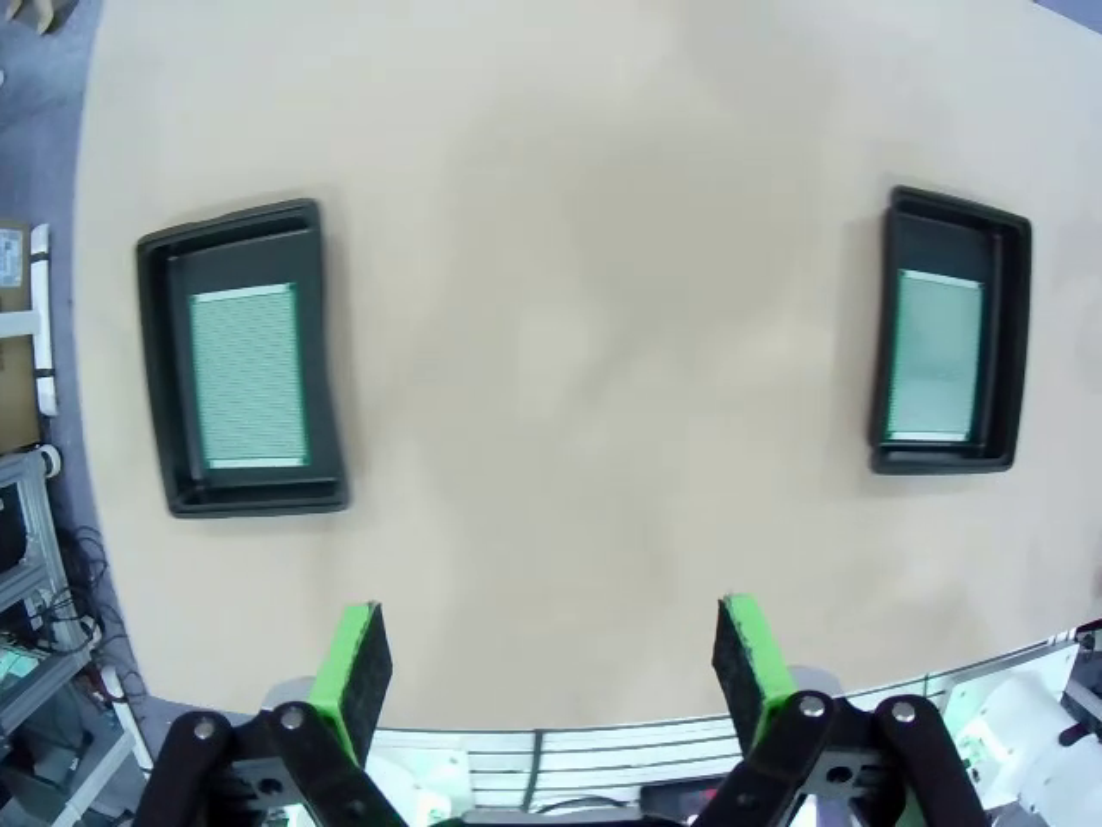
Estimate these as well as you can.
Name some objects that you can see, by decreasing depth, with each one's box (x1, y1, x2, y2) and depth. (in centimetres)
1. black plastic tray: [870, 188, 1031, 474], 37.0 cm
2. black plastic tray: [136, 200, 348, 519], 36.2 cm

